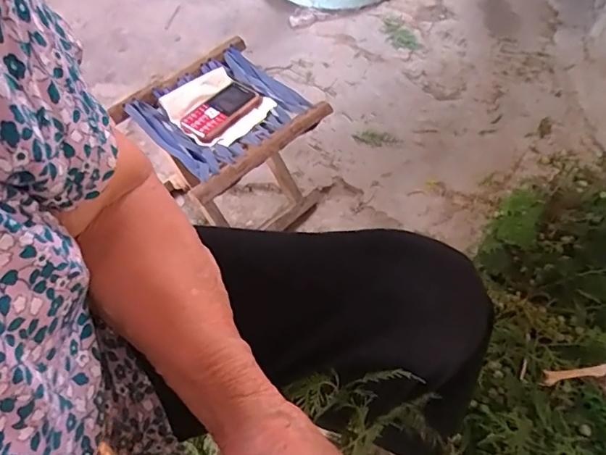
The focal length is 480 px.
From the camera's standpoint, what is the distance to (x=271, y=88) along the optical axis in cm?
74.1

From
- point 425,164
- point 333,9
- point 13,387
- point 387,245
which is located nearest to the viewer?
point 13,387

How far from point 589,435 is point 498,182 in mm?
495

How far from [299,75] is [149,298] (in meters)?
0.919

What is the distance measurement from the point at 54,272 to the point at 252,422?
13.1 centimetres

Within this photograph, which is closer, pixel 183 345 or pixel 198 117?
pixel 183 345

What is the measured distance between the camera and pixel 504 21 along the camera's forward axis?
120.7 centimetres

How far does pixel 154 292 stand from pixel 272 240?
3.99 inches

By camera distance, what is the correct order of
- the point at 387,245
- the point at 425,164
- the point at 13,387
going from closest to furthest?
the point at 13,387
the point at 387,245
the point at 425,164

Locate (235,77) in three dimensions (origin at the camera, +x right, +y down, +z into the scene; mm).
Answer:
(-107, -237, 758)

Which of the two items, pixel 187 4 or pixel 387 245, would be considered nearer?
pixel 387 245

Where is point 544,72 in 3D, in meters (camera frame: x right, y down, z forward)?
(0.559, -0.360, 1.117)

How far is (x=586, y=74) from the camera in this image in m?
1.085

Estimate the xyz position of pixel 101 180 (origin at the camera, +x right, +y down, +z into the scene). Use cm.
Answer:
(-11.5, -2.7, 27.5)

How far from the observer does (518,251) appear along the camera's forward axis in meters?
0.820

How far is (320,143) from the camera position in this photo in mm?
993

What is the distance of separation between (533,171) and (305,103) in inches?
20.13

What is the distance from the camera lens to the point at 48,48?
0.231 meters

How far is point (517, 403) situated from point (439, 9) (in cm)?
101.2

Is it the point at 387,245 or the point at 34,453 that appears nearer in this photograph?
the point at 34,453

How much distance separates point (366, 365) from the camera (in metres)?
0.327

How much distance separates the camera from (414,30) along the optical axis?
1209 mm

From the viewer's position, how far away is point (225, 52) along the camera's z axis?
768mm
